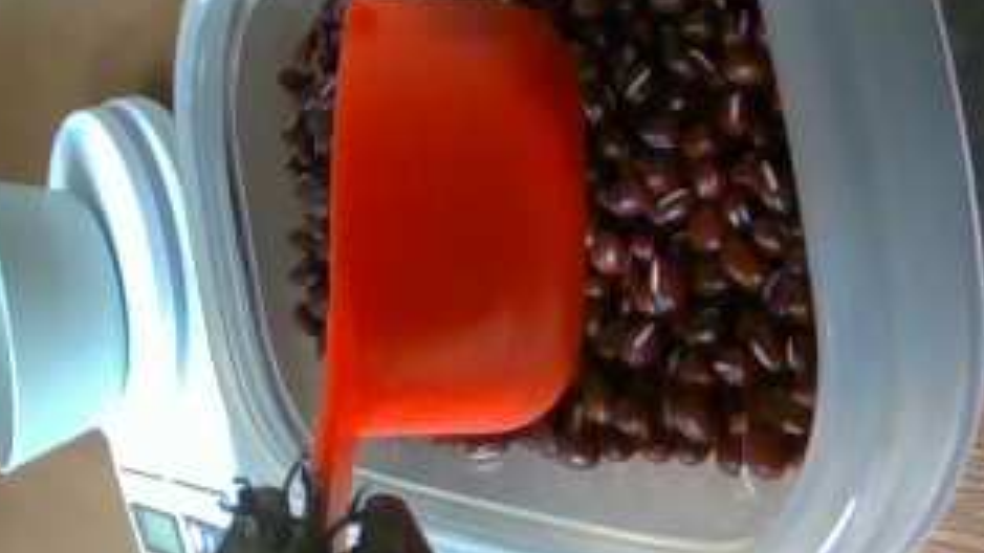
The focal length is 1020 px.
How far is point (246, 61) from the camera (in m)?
0.22
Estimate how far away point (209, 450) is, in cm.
38.4
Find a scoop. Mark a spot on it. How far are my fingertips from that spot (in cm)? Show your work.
Where the fingertips would meet: pixel (341, 546), depth ≈ 9.5 cm
Scoop: pixel (454, 325), depth ≈ 11.8 cm
Ahead = object depth - fingertip depth = 11.8 - 9.5 = 2.3 cm
Right of the fingertips ≈ 1.3 cm
Down from the fingertips ≈ -1.7 cm
Distance = √(ahead² + right² + down²) = √(2.3² + 1.3² + (-1.7)²) = 3.1 cm
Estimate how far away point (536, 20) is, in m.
0.14
